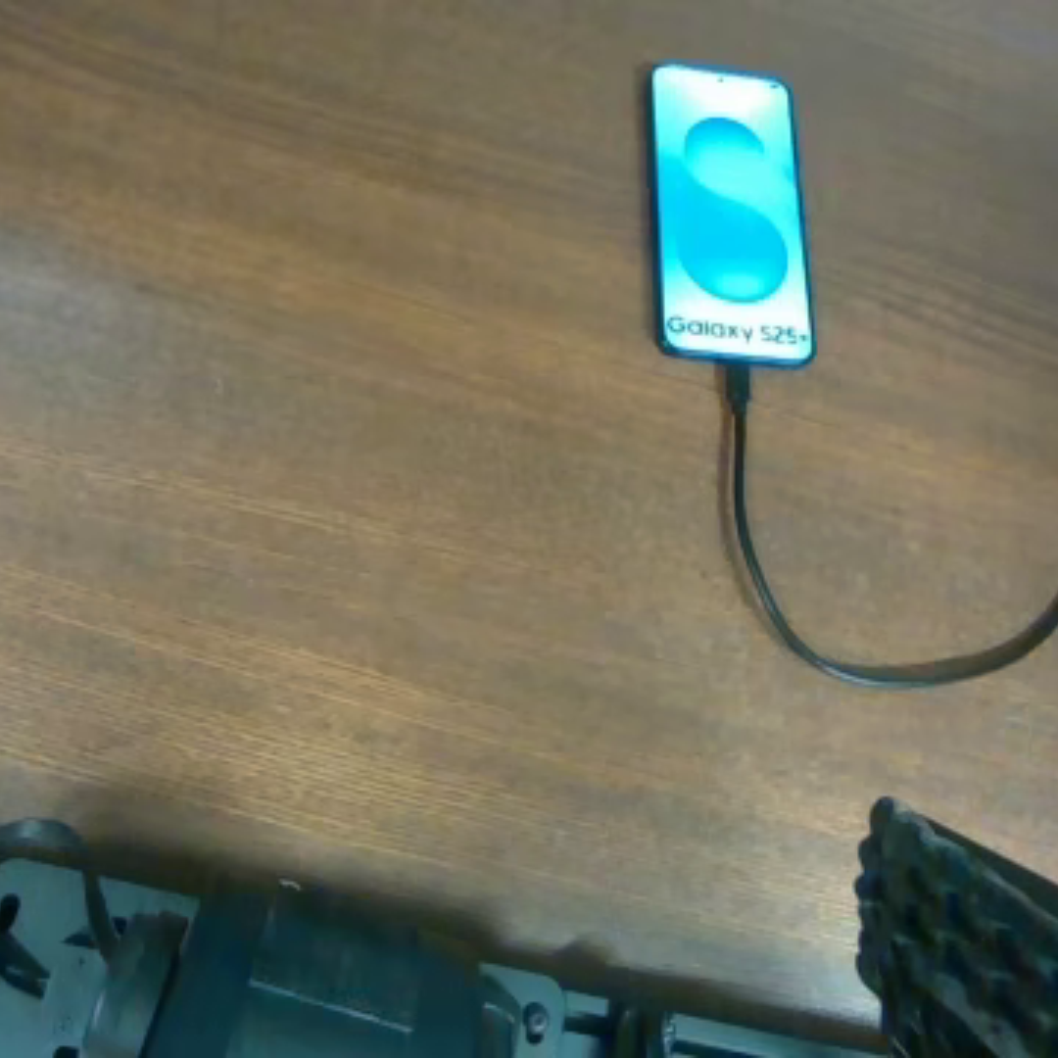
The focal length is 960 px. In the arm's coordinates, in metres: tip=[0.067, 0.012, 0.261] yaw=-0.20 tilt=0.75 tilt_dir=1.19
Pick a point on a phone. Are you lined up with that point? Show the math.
Phone: pixel (727, 192)
Where the gripper would land, going straight down: (291, 821)
Offset right in the image: about 0.194 m
Offset up in the image: about 0.292 m
Image right, in the arm's axes = (cos(yaw), sin(yaw)) = (cos(-0.20), sin(-0.20)) = (0.980, -0.199)
Image up, in the arm's axes = (-sin(yaw), cos(yaw)) = (0.199, 0.980)
Move = offset right * image right + offset up * image up = 0.194 * (0.980, -0.199) + 0.292 * (0.199, 0.980) = (0.248, 0.248) m
Target = tip + move = (0.067, 0.012) + (0.248, 0.248) = (0.315, 0.260) m
Distance to move = sqrt(0.248^2 + 0.248^2) = 0.351 m
Lined up (within 0.02 m)? 0.351 >= 0.02, so no
